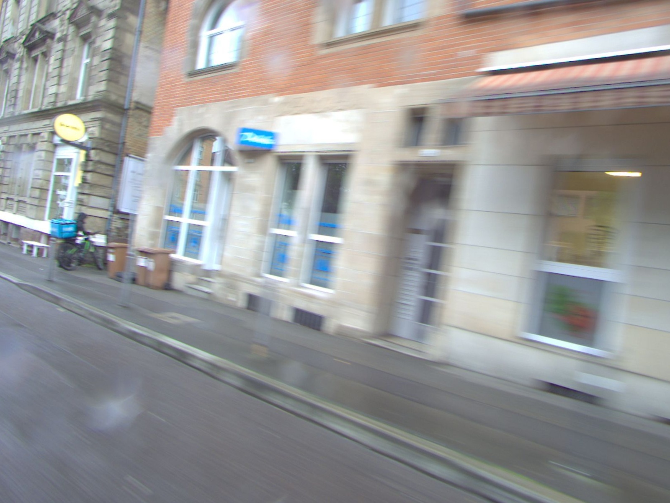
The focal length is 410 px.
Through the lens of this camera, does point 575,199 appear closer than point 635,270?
No

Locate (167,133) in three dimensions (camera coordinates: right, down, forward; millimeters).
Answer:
(-4293, -2915, 10995)

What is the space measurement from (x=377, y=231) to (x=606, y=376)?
359 cm

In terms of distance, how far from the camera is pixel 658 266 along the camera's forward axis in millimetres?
4242

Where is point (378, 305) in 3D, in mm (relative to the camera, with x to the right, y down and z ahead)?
(706, 831, 6565)

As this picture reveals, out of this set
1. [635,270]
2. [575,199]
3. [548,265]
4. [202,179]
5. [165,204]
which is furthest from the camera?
[202,179]

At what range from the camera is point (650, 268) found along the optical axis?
14.1ft

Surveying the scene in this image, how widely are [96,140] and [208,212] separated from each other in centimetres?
620

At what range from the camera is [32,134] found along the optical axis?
17.5 meters

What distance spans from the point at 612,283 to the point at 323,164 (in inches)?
200

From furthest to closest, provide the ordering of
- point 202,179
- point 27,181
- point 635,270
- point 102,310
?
point 27,181 → point 202,179 → point 102,310 → point 635,270

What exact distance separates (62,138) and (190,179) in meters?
4.43

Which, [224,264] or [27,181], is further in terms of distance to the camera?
[27,181]

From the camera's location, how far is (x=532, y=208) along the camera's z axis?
16.8ft

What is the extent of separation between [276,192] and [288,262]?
143 cm

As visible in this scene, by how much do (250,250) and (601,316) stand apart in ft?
20.3

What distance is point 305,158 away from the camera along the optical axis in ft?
26.0

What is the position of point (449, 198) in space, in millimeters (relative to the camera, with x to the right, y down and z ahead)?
(2351, -1033, 8362)

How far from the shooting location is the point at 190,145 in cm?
1078

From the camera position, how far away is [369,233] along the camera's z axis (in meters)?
6.67

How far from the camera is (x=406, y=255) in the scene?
7281mm

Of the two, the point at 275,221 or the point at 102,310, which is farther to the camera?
the point at 275,221

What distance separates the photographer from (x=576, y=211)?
8154 millimetres
